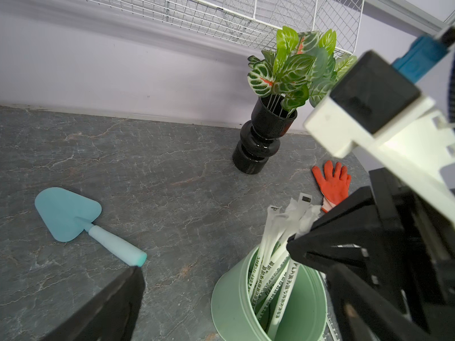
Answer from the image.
the teal trowel @ (69, 212) lateral offset from jaws (centimetres; count right as positive)	-27.7
fingertip approach distance the mint-green cup @ (302, 324) (centimetres)	6.5
sideways and up-down gripper shift to the mint-green cup @ (302, 324) (centimetres; positive means right and down)	+8.6, +17.8
the teal trowel @ (69, 212) axial distance ahead of gripper (centimetres)	19.7
